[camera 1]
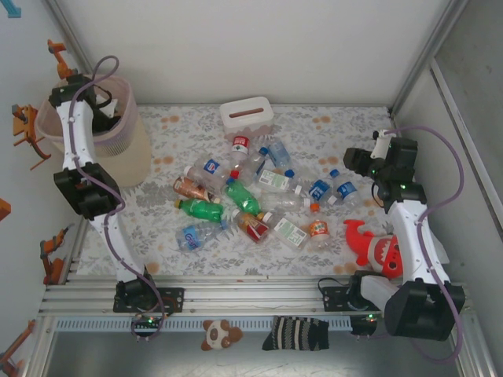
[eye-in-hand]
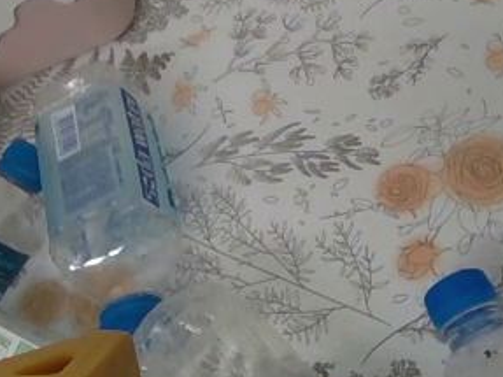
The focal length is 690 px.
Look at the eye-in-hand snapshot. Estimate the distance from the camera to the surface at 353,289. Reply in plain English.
The camera is 0.342m from the surface at 353,289.
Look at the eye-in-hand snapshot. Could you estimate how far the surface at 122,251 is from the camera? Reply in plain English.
I'd estimate 0.356m.
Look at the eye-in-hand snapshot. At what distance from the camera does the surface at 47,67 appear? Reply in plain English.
I'd say 0.493m.
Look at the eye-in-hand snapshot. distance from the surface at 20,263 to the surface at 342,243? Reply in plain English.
About 0.189m apart.
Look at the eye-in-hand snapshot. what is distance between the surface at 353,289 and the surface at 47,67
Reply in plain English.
Roughly 0.277m in a straight line.
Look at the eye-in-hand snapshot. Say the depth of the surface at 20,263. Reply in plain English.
About 0.419m.
